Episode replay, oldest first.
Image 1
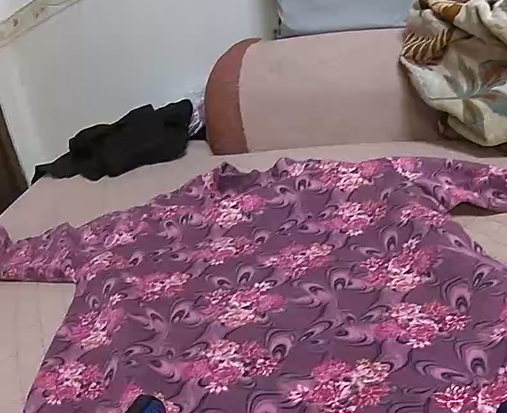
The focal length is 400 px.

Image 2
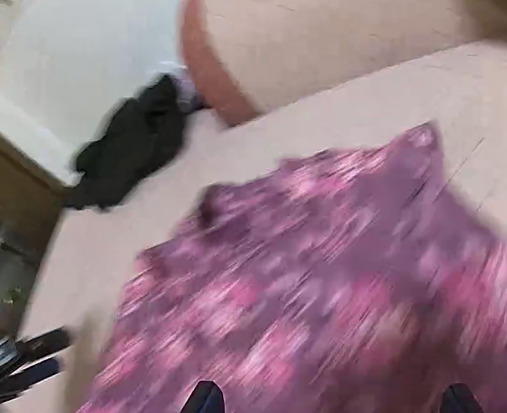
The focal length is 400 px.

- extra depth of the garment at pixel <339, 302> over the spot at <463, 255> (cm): 5.6
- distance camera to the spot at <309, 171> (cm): 33.2
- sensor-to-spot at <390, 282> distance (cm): 22.1
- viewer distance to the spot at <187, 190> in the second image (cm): 53.6
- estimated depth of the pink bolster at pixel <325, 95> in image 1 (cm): 71.6
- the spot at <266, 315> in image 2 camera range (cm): 28.3
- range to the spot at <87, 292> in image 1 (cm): 39.5
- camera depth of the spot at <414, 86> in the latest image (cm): 37.3
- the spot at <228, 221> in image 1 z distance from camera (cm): 46.8
